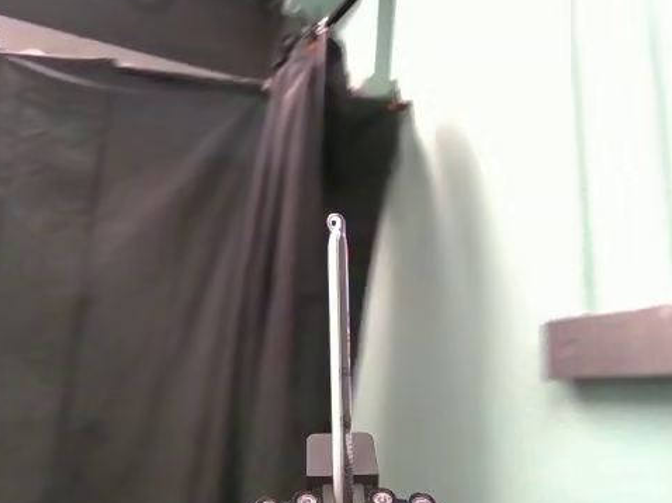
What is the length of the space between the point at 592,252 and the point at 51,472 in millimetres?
1083

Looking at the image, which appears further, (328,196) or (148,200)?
(328,196)

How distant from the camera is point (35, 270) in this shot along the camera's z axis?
3.843 feet

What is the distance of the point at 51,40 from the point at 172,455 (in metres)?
2.513

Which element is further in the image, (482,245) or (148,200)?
(148,200)

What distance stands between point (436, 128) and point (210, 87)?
1.865 ft

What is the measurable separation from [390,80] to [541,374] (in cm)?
97.0

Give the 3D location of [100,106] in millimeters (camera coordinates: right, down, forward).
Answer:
(-566, -350, 1296)

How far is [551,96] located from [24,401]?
3.862ft

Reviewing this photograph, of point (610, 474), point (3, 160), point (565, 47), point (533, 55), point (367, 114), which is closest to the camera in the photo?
point (610, 474)

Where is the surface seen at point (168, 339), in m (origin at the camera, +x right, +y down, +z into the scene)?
(-0.369, 0.193, 1.196)

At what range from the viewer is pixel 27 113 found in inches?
49.59

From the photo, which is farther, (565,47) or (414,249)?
(414,249)

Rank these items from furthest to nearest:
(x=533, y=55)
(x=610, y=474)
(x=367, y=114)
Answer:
(x=367, y=114), (x=533, y=55), (x=610, y=474)

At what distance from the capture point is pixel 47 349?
1.138 metres

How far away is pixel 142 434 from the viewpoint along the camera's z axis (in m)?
1.136

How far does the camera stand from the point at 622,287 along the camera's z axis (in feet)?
2.577

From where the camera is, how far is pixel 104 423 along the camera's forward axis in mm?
1126

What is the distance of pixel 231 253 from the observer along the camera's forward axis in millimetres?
1263

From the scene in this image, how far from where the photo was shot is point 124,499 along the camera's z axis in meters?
1.099

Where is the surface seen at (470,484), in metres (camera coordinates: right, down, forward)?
(0.236, 0.410, 0.986)

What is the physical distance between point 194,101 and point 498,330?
2.931 feet

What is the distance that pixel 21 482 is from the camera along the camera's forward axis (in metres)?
1.067
